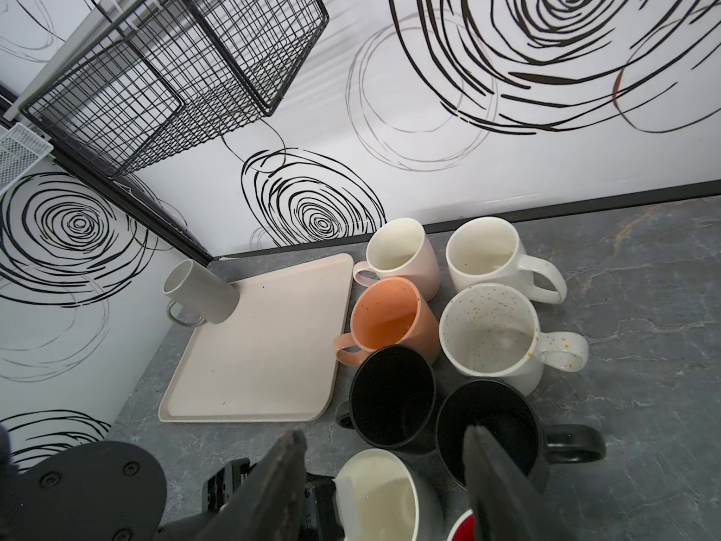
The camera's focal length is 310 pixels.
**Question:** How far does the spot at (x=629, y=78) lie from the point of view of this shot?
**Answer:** 30.1 cm.

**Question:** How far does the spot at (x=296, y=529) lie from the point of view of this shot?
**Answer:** 9.0 cm.

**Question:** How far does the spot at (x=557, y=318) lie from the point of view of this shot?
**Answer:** 33.9 cm.

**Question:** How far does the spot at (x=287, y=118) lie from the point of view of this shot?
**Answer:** 48.7 cm.

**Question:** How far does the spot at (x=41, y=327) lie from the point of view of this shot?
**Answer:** 65.7 cm.

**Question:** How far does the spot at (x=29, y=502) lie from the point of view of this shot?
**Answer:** 13.2 cm.

